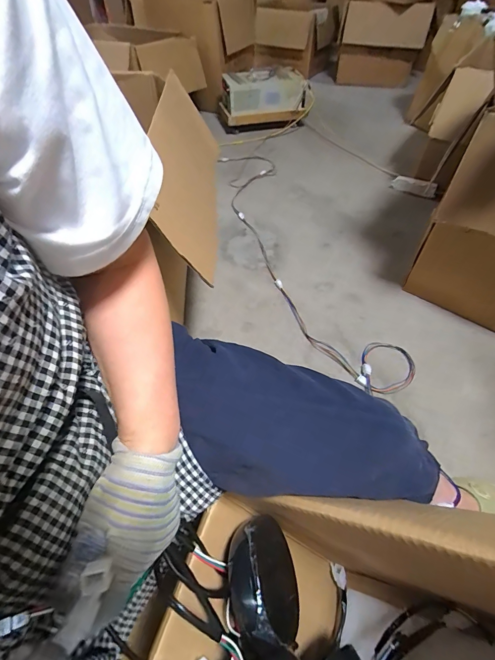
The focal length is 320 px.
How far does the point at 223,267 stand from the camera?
44.08 inches

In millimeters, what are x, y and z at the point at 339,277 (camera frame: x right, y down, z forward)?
(302, -174, 1063)

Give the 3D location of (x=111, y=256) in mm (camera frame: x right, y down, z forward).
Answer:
(-104, -57, 248)

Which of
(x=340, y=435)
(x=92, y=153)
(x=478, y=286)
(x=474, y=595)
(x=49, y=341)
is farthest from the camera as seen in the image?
(x=478, y=286)

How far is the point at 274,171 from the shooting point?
1527 mm

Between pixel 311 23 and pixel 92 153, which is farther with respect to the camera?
pixel 311 23

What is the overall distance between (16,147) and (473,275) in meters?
0.975

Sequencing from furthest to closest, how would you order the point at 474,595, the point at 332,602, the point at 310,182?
the point at 310,182, the point at 332,602, the point at 474,595

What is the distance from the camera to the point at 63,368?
0.804 ft

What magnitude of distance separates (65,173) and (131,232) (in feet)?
0.204

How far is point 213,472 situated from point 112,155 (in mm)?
293

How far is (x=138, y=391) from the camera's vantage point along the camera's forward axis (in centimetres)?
29.5

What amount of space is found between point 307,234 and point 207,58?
53.87 inches

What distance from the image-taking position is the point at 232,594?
0.332m

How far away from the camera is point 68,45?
0.557 ft

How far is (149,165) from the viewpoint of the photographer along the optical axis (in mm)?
247

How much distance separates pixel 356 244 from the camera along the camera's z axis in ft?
3.919

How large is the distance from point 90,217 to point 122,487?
211 millimetres

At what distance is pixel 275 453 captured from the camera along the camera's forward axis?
32.4 centimetres

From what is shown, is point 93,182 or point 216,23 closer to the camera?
point 93,182

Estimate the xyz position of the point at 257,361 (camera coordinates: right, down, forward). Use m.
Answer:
(0.012, 0.037, 0.389)

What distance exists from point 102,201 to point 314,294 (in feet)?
2.846

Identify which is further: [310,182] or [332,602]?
[310,182]
